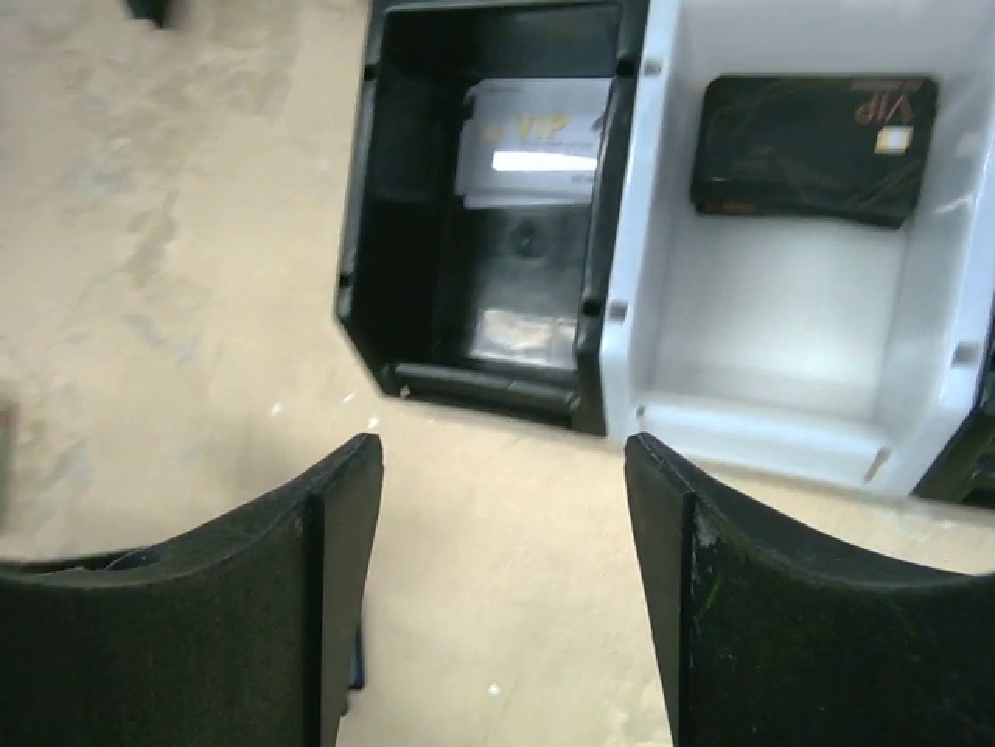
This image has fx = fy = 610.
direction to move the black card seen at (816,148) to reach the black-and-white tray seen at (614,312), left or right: left
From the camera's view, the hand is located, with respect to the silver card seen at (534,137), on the left.
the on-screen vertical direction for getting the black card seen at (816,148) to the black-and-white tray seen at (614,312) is down
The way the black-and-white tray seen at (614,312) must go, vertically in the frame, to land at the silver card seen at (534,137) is up.
